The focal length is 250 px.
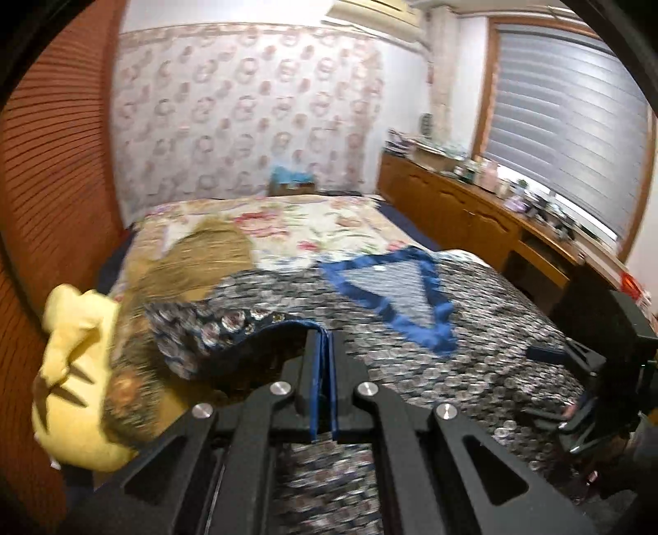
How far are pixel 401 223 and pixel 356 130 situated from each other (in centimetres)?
113.5

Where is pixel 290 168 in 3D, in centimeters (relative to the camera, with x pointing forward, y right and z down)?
(198.8, -29.8, -87.9)

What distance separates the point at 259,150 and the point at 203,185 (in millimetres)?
528

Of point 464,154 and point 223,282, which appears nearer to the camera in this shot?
point 223,282

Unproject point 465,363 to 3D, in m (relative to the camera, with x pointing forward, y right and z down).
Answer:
(0.276, 0.180, 0.117)

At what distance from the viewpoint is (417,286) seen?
0.406m

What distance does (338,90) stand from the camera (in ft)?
5.552

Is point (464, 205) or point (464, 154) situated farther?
point (464, 154)

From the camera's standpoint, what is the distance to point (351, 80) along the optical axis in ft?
5.466

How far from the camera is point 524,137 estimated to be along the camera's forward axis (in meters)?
1.235

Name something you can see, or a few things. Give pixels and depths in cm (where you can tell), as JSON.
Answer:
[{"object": "yellow plush toy", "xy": [74, 362]}, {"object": "brown cushion", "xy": [198, 255], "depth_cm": 30.5}, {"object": "cluttered wooden sideboard", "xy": [473, 205], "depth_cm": 139.2}, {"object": "floral bedspread", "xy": [313, 222], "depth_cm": 122.2}]

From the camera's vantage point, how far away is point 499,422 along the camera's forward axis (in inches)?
8.07

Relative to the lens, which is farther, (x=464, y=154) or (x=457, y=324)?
(x=464, y=154)

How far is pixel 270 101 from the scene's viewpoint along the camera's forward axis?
1604 mm

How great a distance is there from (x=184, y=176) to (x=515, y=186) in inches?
96.95

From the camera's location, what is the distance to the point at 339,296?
358 millimetres

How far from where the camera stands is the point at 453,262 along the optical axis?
0.486m

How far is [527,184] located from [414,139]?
3.292 ft
